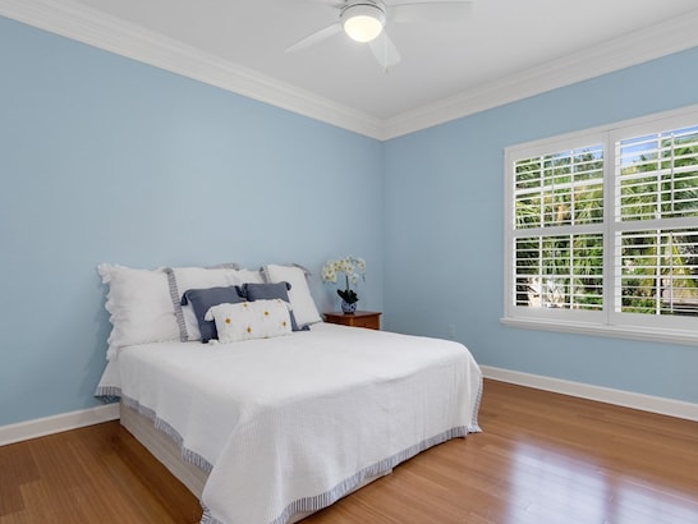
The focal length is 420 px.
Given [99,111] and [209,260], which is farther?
[209,260]

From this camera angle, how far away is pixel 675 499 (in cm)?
191

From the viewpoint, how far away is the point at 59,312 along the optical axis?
2732mm

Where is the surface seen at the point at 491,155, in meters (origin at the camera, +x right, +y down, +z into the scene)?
(1.36, -1.02, 3.92)

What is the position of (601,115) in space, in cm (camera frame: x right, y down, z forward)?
(200, -116, 323)

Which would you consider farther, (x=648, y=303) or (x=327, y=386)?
(x=648, y=303)

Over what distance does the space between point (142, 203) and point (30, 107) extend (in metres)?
0.85

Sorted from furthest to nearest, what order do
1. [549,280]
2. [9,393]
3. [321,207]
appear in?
[321,207], [549,280], [9,393]

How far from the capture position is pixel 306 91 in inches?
157

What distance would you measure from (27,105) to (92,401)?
1.96 metres

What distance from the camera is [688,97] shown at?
9.25 ft

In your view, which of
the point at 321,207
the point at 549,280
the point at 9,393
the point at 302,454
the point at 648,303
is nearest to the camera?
the point at 302,454

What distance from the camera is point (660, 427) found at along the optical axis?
2.72m

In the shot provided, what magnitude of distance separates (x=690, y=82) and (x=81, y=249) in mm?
4314

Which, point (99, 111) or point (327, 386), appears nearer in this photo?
point (327, 386)

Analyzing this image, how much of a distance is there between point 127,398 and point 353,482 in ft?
5.00

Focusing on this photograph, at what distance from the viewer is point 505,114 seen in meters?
3.81

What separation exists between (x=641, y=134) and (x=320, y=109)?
2.81 meters

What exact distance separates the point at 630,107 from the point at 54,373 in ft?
14.6

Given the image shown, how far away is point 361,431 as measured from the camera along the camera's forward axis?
6.55 feet

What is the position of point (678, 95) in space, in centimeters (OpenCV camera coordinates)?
(232, -118, 286)

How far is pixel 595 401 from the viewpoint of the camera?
3.22 meters

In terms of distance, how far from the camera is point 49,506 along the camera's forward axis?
189 cm
